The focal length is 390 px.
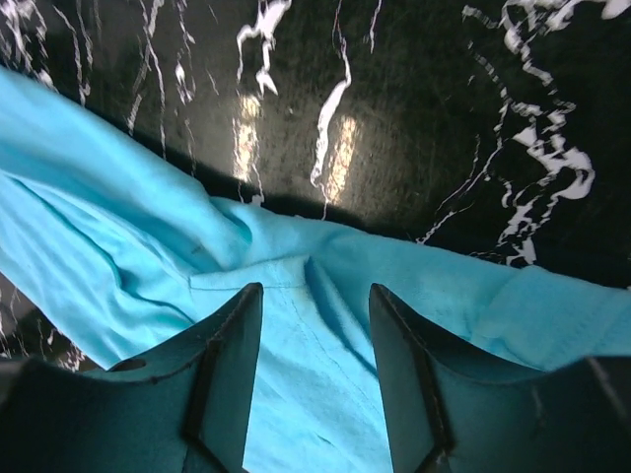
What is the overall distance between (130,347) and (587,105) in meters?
0.321

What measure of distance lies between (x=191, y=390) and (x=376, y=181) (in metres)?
0.124

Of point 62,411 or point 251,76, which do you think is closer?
point 62,411

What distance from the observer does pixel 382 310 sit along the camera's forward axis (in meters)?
0.121

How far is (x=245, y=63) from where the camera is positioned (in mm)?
184

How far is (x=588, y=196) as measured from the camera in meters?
0.133

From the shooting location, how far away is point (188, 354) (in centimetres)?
8.0

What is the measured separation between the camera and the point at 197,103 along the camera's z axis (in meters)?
0.206

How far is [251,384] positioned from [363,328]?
2.33 inches

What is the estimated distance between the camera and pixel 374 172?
169mm

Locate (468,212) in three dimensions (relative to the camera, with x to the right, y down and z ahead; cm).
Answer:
(6.0, -1.1, 15.4)

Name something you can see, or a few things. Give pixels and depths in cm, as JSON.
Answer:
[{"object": "wrinkled cloth", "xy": [315, 326], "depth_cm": 16.7}]

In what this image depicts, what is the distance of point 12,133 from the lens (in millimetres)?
291

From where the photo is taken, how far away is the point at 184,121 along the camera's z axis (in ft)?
0.704

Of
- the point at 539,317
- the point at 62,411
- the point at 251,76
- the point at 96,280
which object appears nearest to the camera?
the point at 62,411

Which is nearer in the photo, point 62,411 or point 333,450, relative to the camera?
point 62,411

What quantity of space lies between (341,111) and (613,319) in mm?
125

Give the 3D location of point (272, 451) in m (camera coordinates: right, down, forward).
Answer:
(-0.031, 0.139, 0.252)
